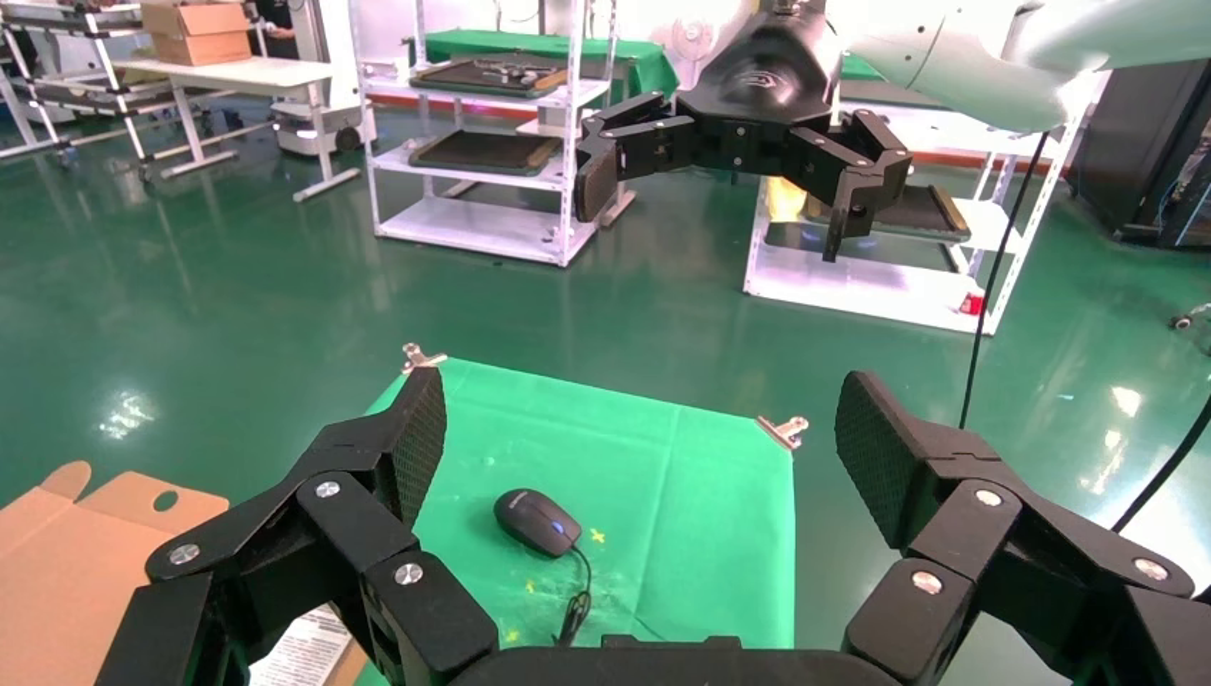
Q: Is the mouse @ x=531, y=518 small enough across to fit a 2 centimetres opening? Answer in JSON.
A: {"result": false}
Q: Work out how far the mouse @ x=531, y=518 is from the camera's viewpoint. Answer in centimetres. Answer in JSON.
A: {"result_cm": 65}
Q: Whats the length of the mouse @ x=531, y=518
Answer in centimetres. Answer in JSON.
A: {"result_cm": 10}
